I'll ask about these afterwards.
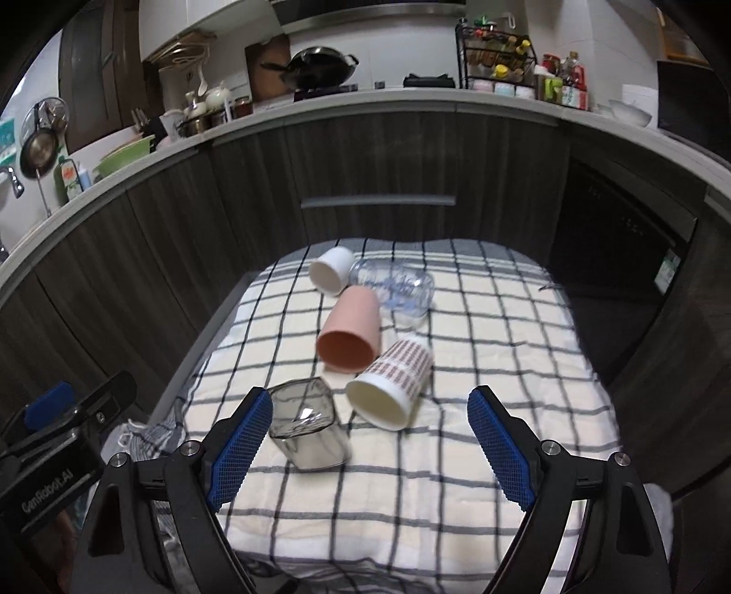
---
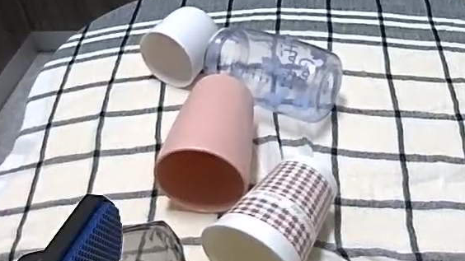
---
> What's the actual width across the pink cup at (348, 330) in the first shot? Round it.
3 inches
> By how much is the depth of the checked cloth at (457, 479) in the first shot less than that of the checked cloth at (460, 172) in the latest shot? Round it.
7 inches
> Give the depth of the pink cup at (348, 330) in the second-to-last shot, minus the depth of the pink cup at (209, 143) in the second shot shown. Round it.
-2 inches
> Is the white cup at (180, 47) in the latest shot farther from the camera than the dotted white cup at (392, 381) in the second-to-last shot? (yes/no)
yes
